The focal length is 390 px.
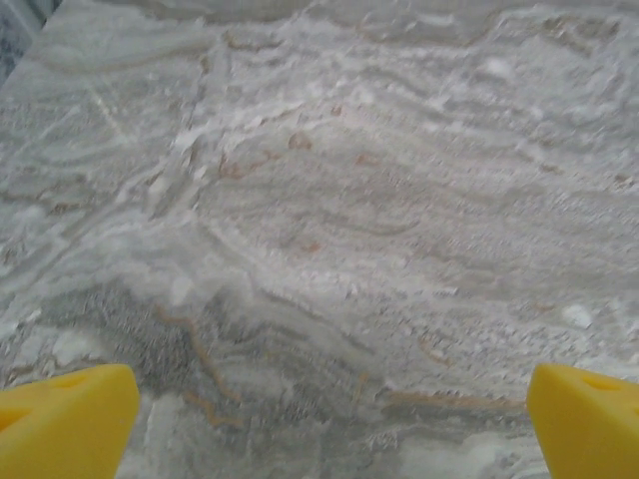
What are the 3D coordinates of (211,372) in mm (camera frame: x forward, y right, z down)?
(166, -48, 56)

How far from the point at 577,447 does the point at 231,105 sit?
25.2 cm

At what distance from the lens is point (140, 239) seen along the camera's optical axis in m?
0.208

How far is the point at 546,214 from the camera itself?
19.2 cm

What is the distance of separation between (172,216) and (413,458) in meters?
0.165

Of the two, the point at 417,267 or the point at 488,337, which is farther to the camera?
the point at 417,267

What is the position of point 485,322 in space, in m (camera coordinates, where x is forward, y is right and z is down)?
(0.166, 0.069, 0.035)

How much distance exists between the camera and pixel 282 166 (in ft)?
0.744

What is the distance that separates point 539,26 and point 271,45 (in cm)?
19.4

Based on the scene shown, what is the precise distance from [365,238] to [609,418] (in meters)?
0.133

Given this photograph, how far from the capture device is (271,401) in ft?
0.516

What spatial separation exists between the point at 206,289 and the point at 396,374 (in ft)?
0.315

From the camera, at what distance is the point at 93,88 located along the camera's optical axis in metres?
0.289

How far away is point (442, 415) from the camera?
149 mm

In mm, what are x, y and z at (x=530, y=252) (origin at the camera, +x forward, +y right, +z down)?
(181, 96, 6)

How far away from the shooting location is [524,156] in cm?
21.3

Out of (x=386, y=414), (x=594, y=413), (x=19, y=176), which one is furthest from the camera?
(x=19, y=176)

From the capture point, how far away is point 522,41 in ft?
0.879

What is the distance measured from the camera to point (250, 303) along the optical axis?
18.2cm

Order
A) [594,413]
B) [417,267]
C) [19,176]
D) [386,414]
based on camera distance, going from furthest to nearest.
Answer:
[19,176] > [417,267] > [386,414] > [594,413]

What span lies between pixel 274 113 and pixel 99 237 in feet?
0.417

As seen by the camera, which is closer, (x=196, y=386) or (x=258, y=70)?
(x=196, y=386)

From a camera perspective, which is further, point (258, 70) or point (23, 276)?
point (258, 70)
